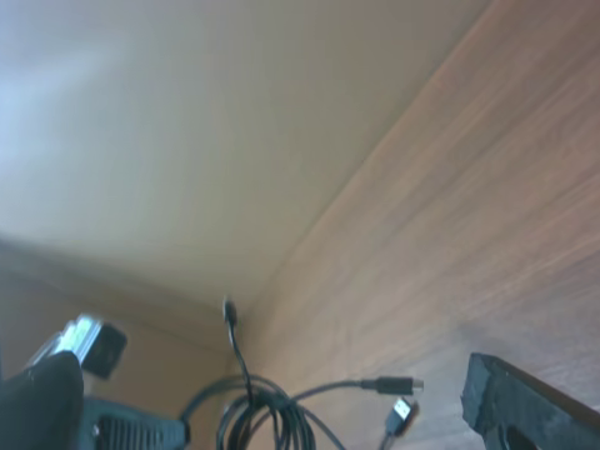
In camera coordinates, pixel x=593, y=93 has a depth of 29 centimetres.
The camera is separated from pixel x=310, y=220 by 83 centimetres.
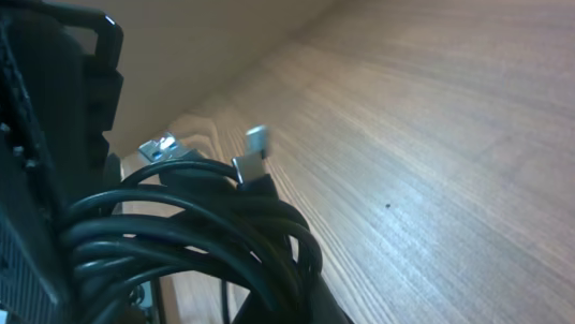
In camera coordinates, pixel x=19, y=42 has a depth of 9 centimetres.
The camera is separated from pixel x=25, y=77 by 9 centimetres.
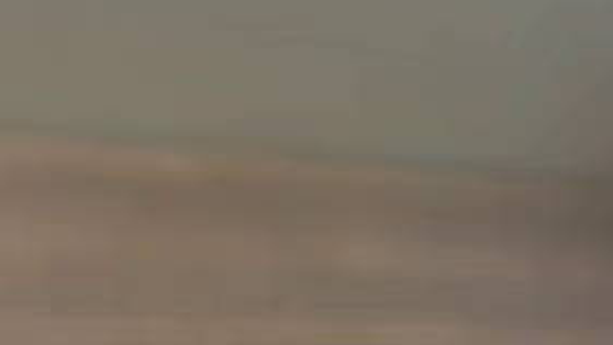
In camera coordinates, pixel x=515, y=332 has a depth of 47 centimetres.
The camera is separated from pixel x=502, y=328 by 48 centimetres.
